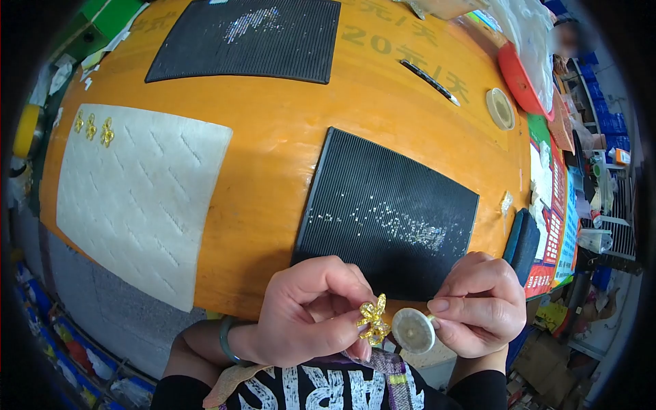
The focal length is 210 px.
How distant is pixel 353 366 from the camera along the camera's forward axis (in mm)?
177

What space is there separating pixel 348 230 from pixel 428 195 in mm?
91

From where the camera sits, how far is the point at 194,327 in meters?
0.22

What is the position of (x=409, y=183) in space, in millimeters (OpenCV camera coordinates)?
(79, -30, 191)

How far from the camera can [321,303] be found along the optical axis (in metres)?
0.15

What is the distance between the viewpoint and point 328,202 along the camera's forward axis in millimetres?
175

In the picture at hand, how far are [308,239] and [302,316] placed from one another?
6.7 centimetres

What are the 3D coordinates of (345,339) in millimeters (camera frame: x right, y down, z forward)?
(10, 69, 101)

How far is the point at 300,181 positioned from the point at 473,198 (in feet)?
0.67

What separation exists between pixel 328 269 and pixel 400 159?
0.13 metres

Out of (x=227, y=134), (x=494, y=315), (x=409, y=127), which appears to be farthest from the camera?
(x=409, y=127)

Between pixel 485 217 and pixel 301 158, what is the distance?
24.7 centimetres

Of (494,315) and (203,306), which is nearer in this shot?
(494,315)

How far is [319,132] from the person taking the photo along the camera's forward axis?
0.567ft

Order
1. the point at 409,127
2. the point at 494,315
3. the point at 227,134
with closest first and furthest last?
the point at 494,315, the point at 227,134, the point at 409,127

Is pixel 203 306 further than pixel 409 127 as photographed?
No

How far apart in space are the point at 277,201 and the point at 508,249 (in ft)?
1.10

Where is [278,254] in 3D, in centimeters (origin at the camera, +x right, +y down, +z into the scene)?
(-4.3, 3.4, 17.4)

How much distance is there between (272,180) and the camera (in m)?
0.17

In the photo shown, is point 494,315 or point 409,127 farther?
point 409,127

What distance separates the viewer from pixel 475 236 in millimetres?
224

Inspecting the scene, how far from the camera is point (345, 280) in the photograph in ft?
0.39

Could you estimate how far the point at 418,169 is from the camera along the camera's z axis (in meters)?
0.19
